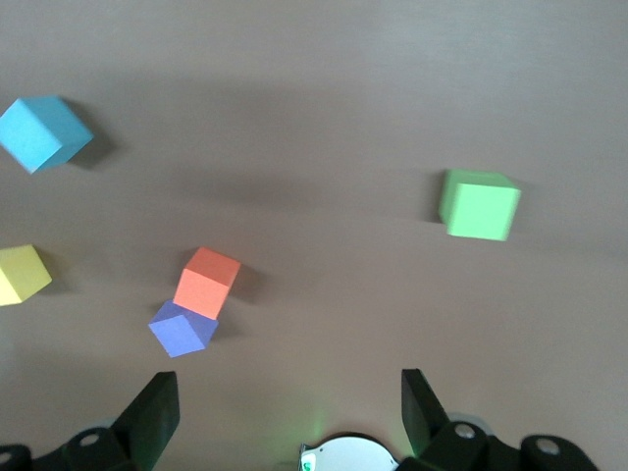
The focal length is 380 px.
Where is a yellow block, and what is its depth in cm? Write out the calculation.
Pixel: (25, 275)
Endpoints: (26, 245), (26, 298)
Size in pixels = 298 - 245 = 53 px
Actual size ≈ 7.5 cm
Distance from the camera = focal length · actual size / size in pixels = 380 · 7.5 / 53 = 53.8 cm
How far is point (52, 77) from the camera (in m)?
0.451
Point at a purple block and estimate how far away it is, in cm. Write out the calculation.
Pixel: (183, 331)
Endpoints: (151, 320), (207, 344)
Size in pixels = √((207 - 151)² + (344 - 320)²) = 61 px
Actual size ≈ 8.3 cm
Distance from the camera = focal length · actual size / size in pixels = 380 · 8.3 / 61 = 51.7 cm
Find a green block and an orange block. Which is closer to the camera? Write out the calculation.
Green block: at (478, 201), depth ≈ 40.6 cm
Orange block: at (210, 272), depth ≈ 48.7 cm
Compare the depths: 40.6 < 48.7
Closer: green block
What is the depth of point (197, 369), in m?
0.627
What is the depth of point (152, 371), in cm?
63.9
